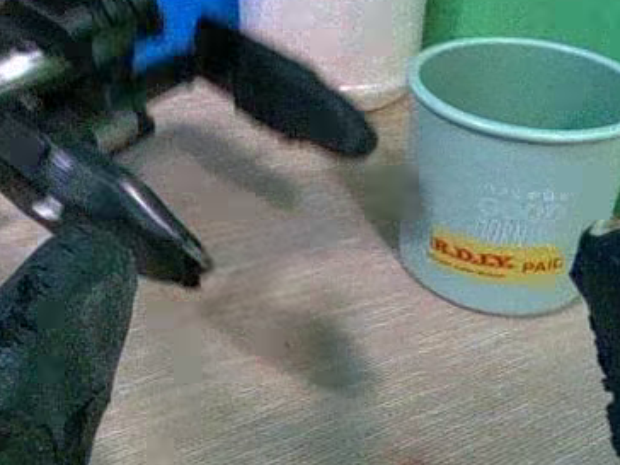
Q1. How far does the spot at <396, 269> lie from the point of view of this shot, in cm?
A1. Approximately 28.2 cm.

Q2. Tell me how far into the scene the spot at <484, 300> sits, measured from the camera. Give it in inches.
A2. The camera is 10.1 in from the spot at <484, 300>.

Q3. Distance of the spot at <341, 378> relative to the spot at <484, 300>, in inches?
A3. They're about 2.5 in apart.

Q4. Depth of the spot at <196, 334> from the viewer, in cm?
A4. Approximately 25.3 cm.

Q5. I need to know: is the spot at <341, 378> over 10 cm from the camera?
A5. yes

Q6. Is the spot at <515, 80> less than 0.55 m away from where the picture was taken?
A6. yes

